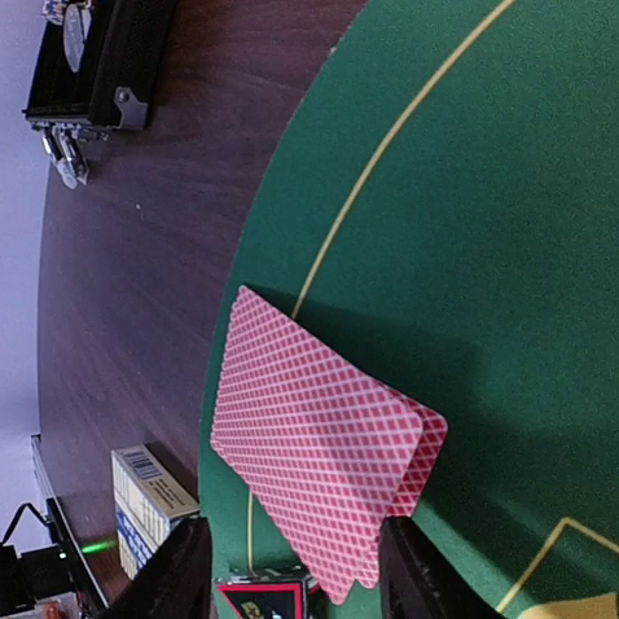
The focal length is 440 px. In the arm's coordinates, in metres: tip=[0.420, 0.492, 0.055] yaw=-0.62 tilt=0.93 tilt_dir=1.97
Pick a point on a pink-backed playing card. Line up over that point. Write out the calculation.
Pink-backed playing card: at (336, 451)
Where the gripper would land: (347, 516)
Error right in the picture ≈ -0.006 m
Error up in the picture ≈ 0.017 m
Picture right, in the arm's axes = (cos(yaw), sin(yaw)) = (cos(-0.62), sin(-0.62)) = (0.814, -0.581)
Picture up, in the arm's axes = (-sin(yaw), cos(yaw)) = (0.581, 0.814)
Move = error right × picture right + error up × picture up = -0.006 × (0.814, -0.581) + 0.017 × (0.581, 0.814) = (0.005, 0.017) m
Goal = tip + move = (0.420, 0.492) + (0.005, 0.017) = (0.425, 0.509) m
Distance to move = √(0.005² + 0.017²) = 0.018 m
Already lined up (within 0.02 m)? 0.018 < 0.02, so yes
